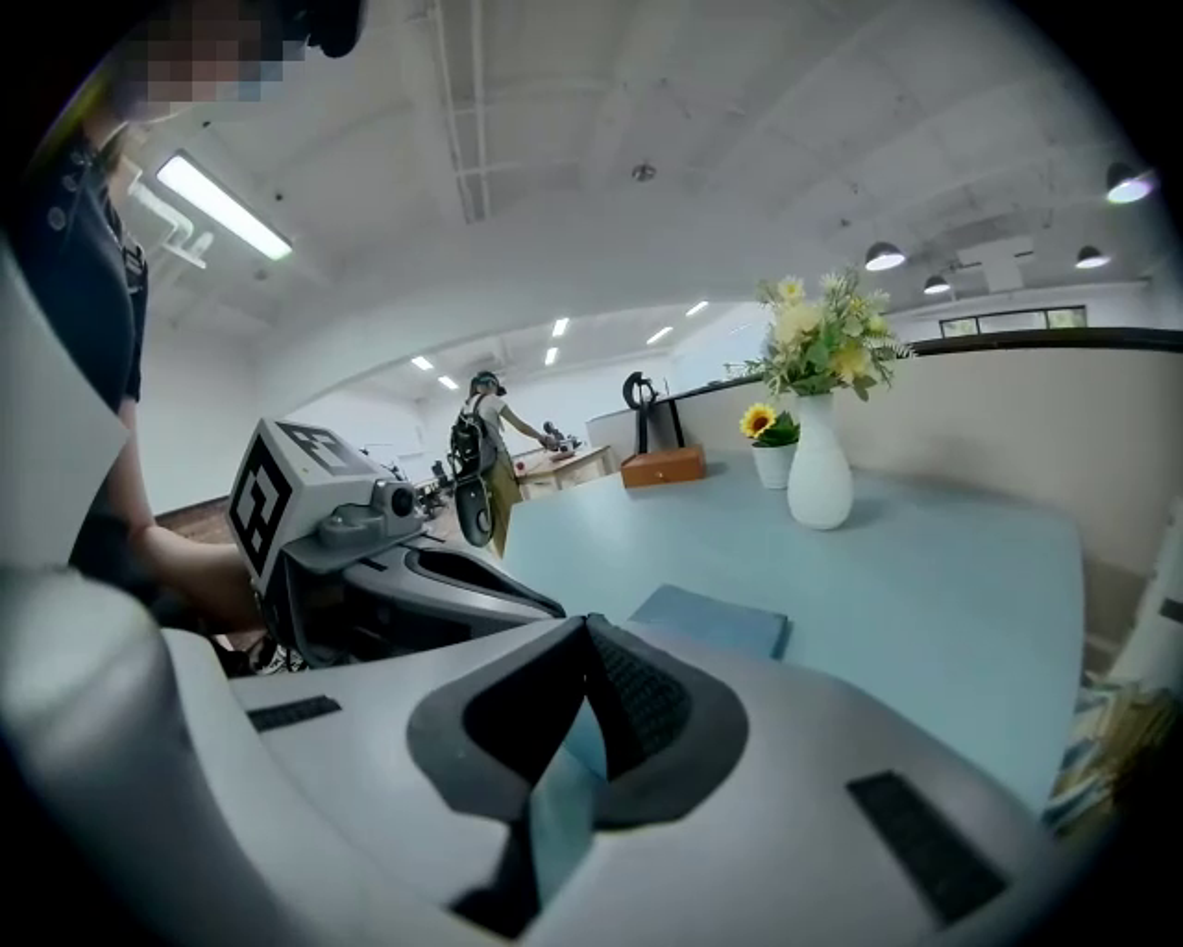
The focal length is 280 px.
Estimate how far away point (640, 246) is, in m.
2.407
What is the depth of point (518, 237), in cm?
220.8
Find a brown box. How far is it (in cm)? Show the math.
Position in the image: (679, 465)
Opposite edges: (621, 474), (703, 461)
Size in pixels = √((703 − 621)² + (474 − 461)²) = 83 px
Physical size ≈ 24.3 cm
Distance from the camera = focal length × physical size ÷ size in pixels = 280 × 24.3 ÷ 83 = 82.0 cm
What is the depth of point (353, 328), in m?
2.079
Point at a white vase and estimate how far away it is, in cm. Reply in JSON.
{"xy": [819, 478], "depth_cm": 33.2}
